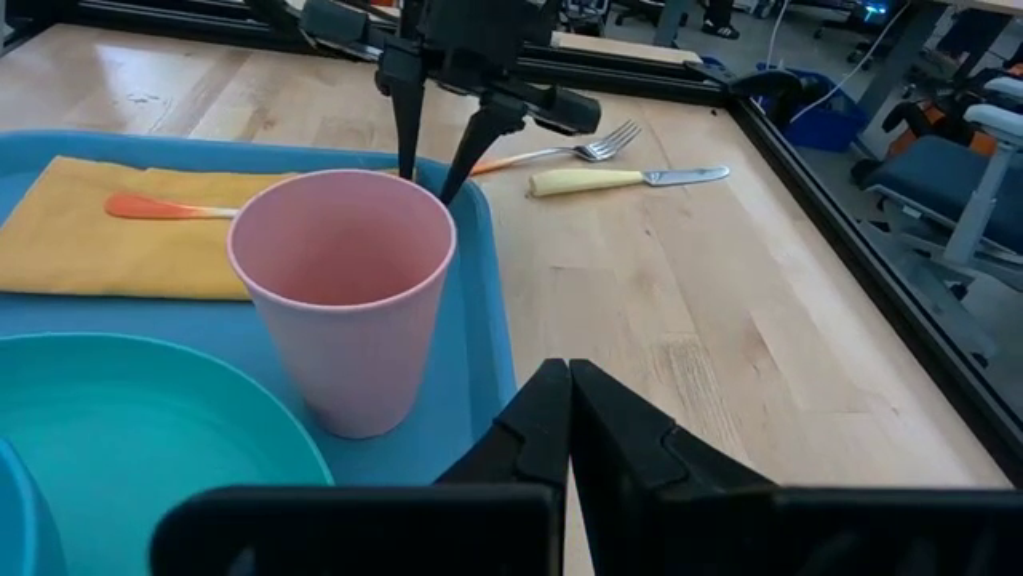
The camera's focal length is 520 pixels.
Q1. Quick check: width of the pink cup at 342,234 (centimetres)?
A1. Best guess: 7.8 cm.

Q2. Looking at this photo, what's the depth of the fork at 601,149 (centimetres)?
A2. The fork at 601,149 sits about 49.7 cm away.

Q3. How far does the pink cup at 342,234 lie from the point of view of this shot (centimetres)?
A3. 23.7 cm.

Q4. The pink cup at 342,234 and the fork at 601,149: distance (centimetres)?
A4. About 32.7 cm.

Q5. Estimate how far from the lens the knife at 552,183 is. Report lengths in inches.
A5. It's 17.0 in away.

